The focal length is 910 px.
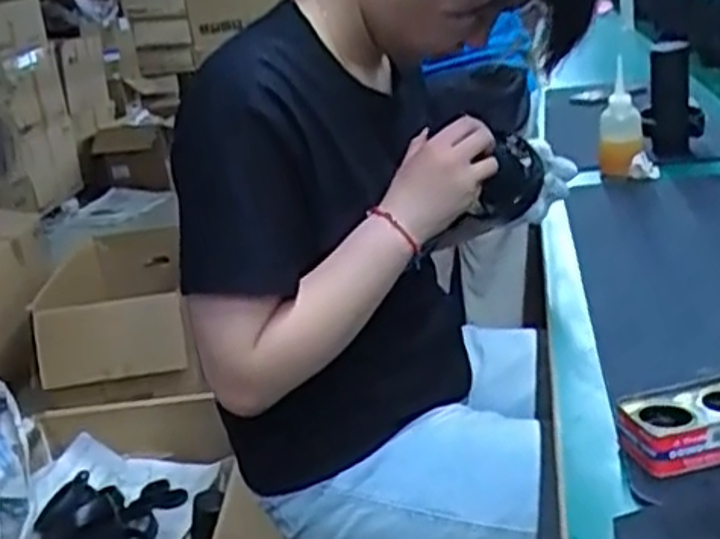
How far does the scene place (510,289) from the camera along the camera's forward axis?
76.70 inches

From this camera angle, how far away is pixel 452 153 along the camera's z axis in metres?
0.85

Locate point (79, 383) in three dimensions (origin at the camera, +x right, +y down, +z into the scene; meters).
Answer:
(-0.713, 0.291, 2.279)

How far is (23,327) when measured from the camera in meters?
2.43

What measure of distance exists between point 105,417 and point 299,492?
29.98 inches

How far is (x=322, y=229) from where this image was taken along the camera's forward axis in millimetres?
1049

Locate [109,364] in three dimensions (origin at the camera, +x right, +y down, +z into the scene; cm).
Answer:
(-63.3, 24.0, 227.2)

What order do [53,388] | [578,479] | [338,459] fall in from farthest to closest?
[53,388] → [338,459] → [578,479]

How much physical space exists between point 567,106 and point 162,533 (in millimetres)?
1204

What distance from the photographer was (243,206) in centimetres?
101.7

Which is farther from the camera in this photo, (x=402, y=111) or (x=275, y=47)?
(x=402, y=111)

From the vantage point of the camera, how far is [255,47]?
84.1cm

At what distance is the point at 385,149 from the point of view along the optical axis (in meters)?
1.01

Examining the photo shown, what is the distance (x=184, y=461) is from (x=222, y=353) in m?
0.87

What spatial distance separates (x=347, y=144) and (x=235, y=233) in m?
0.19

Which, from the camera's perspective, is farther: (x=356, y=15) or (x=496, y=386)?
(x=496, y=386)

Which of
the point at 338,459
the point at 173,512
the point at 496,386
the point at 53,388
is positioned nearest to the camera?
the point at 338,459

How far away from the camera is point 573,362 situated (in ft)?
2.63

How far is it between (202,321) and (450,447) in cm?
29.7

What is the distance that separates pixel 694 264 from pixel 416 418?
33.5 centimetres

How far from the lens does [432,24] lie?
0.82 metres

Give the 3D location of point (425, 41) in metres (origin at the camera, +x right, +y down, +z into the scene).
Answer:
(0.059, -0.208, 0.830)

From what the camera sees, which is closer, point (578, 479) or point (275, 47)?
point (578, 479)
